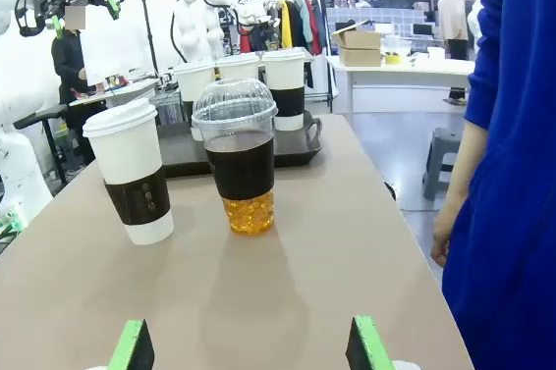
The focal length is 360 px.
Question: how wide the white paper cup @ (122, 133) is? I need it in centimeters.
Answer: 7.1 cm.

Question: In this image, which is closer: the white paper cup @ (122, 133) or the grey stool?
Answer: The white paper cup.

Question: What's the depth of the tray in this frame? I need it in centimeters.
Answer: 70.3 cm.

